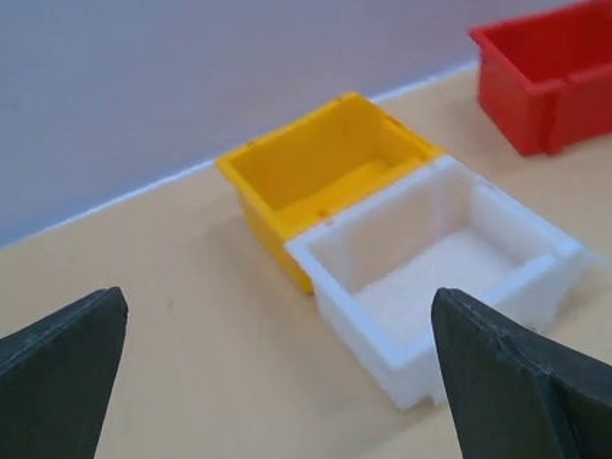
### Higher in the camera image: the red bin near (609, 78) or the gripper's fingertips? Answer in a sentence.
The red bin near (609, 78) is higher in the camera image.

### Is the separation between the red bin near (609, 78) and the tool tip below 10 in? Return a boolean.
false

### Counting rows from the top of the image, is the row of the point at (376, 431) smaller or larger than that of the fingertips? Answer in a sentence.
The row number is larger for the point at (376, 431).

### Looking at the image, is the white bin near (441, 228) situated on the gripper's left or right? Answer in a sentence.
Aligning the TCP with the white bin near (441, 228) requires a shift to the right.

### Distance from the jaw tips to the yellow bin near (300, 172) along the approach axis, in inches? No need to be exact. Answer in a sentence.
The gripper's remaining advance to be level with the yellow bin near (300, 172) is 11 in.

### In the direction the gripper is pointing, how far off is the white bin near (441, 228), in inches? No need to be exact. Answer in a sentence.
The forward distance from the fingertips along the gripper's axis to the white bin near (441, 228) is 8 in.

